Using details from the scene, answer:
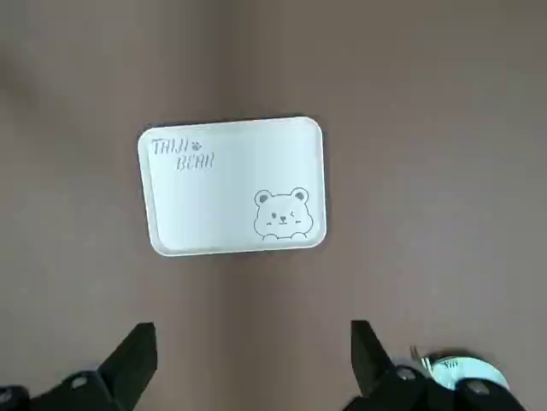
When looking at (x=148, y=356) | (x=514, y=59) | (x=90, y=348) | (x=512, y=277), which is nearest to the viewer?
(x=148, y=356)

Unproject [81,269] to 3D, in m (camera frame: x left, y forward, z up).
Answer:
(0.351, 0.598, -0.113)

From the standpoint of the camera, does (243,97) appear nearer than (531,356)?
Yes

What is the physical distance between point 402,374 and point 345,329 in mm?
550

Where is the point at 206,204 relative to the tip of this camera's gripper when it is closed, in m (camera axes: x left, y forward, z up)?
(0.109, 0.417, 0.059)

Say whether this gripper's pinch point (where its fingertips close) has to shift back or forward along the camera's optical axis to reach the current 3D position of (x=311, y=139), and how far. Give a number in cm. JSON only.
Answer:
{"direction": "forward", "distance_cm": 39.5}

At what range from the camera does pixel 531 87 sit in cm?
53.0

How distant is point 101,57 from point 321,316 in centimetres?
58.1

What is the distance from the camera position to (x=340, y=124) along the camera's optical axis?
0.547 meters

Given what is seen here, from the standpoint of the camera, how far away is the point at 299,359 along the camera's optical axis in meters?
0.619

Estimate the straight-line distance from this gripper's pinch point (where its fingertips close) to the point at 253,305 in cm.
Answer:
46.5

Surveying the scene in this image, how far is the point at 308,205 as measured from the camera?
0.569m

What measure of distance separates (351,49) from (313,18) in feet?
0.255

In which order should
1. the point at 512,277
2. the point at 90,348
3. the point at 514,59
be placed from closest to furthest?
the point at 514,59 → the point at 512,277 → the point at 90,348

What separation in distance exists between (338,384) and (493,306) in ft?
1.047

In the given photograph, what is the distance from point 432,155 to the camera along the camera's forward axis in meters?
0.552

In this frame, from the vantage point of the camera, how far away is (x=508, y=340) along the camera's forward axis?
1.984 ft

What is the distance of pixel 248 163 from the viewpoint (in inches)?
22.02

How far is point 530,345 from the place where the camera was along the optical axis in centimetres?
60.5

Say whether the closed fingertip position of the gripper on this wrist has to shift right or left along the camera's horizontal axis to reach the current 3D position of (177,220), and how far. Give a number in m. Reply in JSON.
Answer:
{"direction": "left", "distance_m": 0.161}

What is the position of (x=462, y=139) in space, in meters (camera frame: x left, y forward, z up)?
(-0.313, 0.546, 0.113)

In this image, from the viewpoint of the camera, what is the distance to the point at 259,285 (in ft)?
1.956

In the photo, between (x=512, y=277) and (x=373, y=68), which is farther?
(x=512, y=277)

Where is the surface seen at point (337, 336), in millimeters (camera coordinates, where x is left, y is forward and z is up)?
(-116, 610, -238)

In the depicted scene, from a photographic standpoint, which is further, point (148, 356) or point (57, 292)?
point (57, 292)

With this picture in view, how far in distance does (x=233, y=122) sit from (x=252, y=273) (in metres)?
0.265

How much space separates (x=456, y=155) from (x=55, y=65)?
2.236 feet
